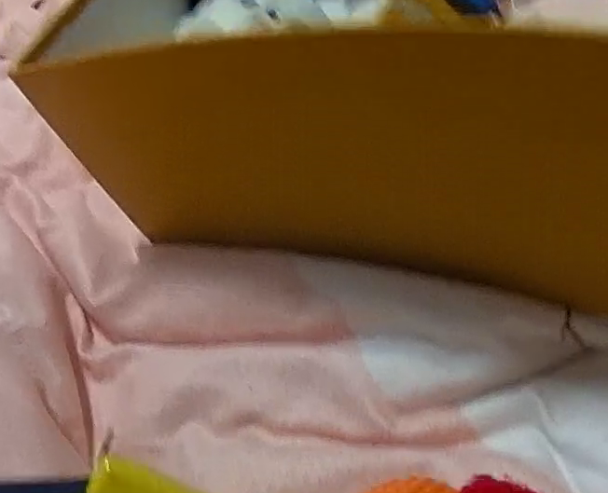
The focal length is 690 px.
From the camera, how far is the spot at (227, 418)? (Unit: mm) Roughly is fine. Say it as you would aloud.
Two hundred thirty-nine millimetres
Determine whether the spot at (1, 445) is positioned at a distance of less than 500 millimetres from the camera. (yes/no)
Yes
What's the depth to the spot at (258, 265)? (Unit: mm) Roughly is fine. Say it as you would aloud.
Two hundred sixty-six millimetres
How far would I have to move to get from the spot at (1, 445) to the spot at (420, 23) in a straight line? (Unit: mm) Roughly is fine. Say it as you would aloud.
Two hundred five millimetres
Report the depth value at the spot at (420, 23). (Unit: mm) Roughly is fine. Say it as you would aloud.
One hundred fifty-three millimetres
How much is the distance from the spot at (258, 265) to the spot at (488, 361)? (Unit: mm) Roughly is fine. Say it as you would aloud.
Ninety-seven millimetres
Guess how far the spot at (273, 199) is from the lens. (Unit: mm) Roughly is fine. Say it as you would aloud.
Two hundred forty-three millimetres
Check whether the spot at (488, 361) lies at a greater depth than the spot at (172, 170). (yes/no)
No
